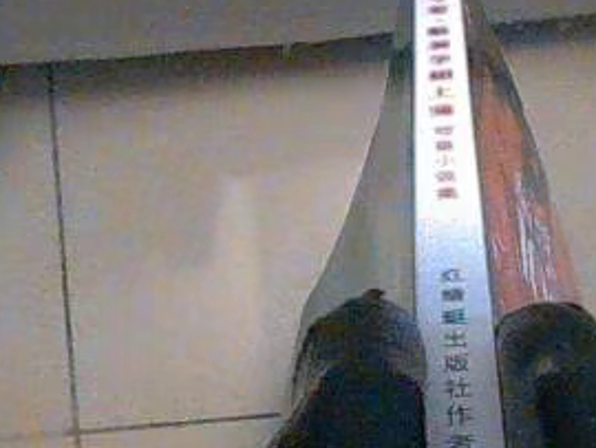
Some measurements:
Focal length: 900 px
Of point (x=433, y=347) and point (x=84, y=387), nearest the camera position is point (x=433, y=347).
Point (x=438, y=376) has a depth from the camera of 9.0 centimetres.
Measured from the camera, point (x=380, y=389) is 7.6 centimetres away.
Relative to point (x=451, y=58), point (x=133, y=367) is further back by 52.6 centimetres.
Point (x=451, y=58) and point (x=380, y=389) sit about 7.0 centimetres from each other.
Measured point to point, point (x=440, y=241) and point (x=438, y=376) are 2.1 centimetres apart.
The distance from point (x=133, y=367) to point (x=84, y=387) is 3.7 centimetres.
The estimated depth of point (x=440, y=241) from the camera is 10.6 centimetres.
